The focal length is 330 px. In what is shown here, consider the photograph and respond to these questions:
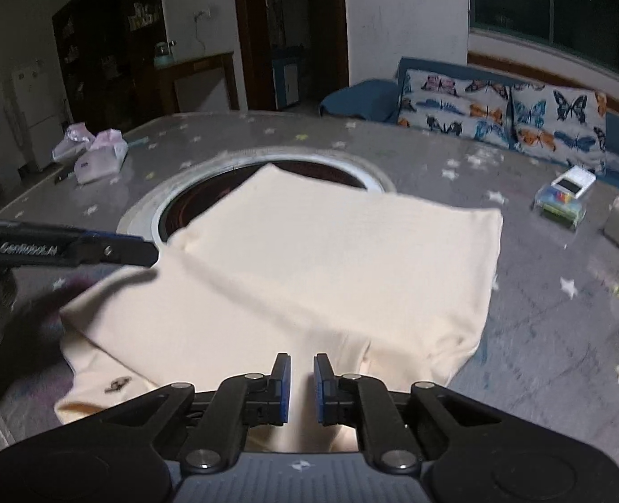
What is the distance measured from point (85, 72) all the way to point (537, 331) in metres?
4.654

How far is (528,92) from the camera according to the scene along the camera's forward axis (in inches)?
54.49

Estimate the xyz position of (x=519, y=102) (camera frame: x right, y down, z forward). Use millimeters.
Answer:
(1142, -838, 1424)

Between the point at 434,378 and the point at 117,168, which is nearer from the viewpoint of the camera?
the point at 434,378

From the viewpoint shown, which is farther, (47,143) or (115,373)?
(47,143)

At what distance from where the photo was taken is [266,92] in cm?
258.2

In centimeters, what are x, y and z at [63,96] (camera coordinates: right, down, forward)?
(-314.4, -211.6, 310.4)

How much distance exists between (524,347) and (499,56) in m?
2.392

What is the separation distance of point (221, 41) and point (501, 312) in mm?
2786

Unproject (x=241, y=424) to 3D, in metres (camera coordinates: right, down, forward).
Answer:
(-0.017, 0.043, 0.074)

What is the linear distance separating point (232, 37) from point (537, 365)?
2768mm

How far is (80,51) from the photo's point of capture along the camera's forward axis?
283.9 cm

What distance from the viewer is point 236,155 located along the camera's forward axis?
1.601 ft

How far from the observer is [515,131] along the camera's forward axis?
4.874 ft

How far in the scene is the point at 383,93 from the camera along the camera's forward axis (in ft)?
4.989

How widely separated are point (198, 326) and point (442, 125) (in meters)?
1.665

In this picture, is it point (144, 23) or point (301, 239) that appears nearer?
point (301, 239)

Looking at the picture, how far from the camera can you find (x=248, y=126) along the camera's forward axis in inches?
24.37

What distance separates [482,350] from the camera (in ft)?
0.620

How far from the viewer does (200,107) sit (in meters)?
2.620

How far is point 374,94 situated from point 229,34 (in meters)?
1.506

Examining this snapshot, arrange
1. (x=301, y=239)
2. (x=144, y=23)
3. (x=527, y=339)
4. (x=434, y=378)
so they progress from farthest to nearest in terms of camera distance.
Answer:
(x=144, y=23) > (x=301, y=239) > (x=527, y=339) > (x=434, y=378)

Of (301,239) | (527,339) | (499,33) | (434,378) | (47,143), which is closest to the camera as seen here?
(434,378)
